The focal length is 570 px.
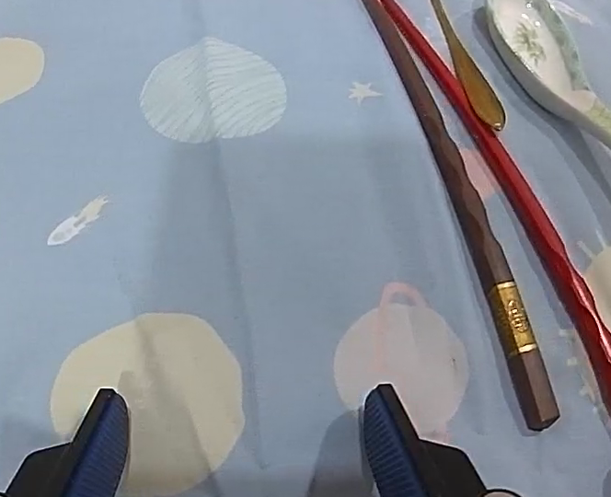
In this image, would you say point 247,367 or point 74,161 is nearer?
point 247,367

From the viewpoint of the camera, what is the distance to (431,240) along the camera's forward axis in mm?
159

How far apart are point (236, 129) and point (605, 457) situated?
146mm

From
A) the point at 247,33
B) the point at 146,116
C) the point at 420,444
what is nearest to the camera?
the point at 420,444

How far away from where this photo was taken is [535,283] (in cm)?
15.4

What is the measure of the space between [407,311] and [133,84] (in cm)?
11.6

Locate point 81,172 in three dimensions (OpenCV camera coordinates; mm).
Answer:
(-67, -23, 161)

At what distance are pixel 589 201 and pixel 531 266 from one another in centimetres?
3.7

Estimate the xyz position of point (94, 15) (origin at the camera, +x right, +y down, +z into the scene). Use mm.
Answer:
(-80, -92, 196)

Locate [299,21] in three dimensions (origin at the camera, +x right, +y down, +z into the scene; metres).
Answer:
(-0.001, -0.085, 0.200)

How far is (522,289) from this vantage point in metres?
0.153

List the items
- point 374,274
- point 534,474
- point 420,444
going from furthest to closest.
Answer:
point 374,274 → point 534,474 → point 420,444

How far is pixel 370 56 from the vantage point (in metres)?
0.193

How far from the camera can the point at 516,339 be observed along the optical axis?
0.142 meters

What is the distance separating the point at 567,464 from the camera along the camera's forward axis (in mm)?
129

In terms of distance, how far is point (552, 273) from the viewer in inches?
6.12

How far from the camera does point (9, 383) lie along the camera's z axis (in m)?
0.126

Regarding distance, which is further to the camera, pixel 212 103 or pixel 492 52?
pixel 492 52

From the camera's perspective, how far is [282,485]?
0.401ft

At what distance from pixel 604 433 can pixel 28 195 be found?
179mm

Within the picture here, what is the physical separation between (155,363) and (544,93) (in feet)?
0.509

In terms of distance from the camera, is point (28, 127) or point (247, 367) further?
point (28, 127)

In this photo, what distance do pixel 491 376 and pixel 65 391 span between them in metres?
0.108
